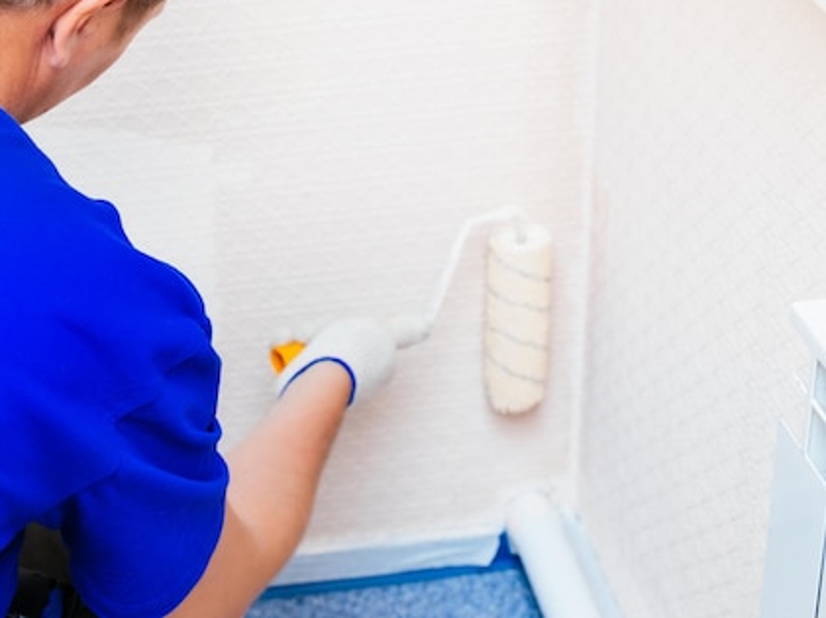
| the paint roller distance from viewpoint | 2.03 meters |
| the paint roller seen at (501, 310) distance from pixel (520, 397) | 0.10 meters |
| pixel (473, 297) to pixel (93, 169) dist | 0.36 meters |
